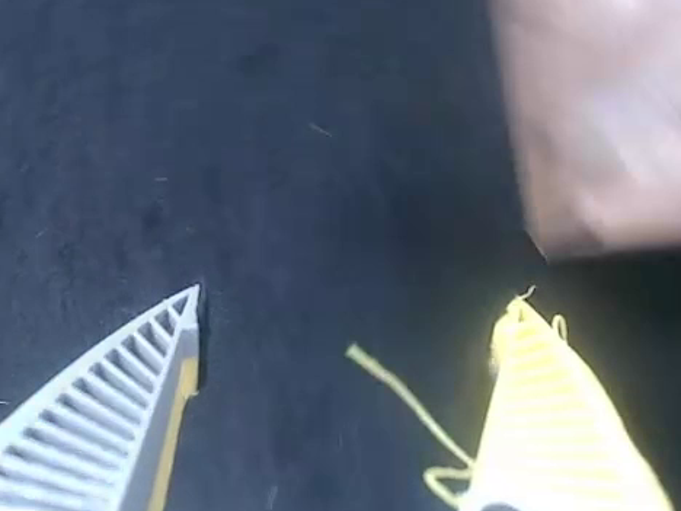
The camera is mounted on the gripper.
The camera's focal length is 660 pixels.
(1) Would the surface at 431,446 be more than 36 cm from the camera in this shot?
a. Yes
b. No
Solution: b
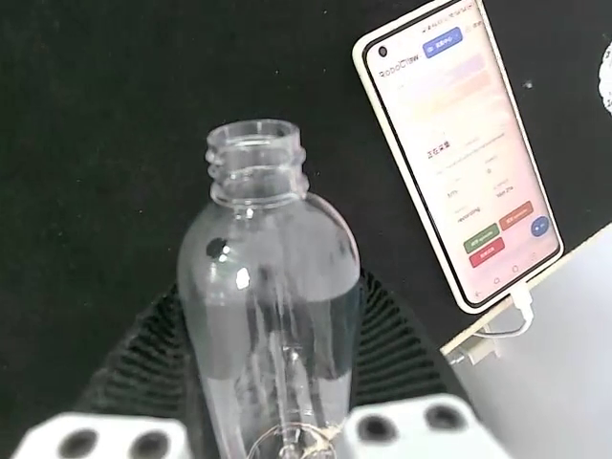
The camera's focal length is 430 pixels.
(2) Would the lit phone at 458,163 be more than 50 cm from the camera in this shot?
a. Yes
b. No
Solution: b
